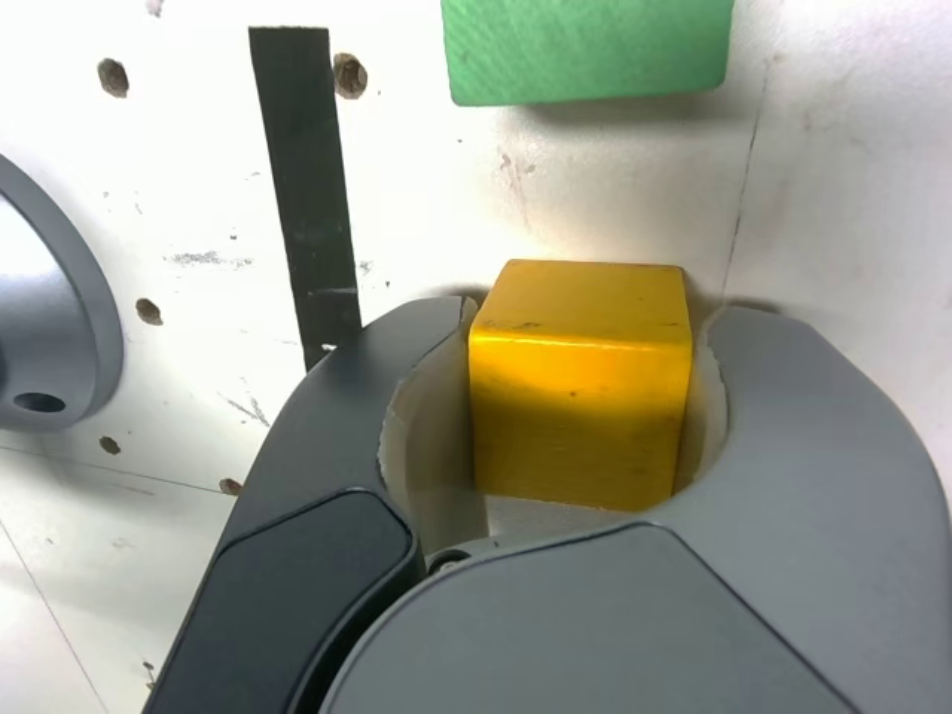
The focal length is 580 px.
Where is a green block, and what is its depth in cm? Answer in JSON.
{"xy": [586, 48], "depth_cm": 8.1}
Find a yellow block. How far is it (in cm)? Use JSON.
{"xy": [580, 403], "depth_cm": 10.9}
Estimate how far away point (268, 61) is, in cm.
13.3
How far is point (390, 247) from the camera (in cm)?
14.8
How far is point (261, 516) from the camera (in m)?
0.074
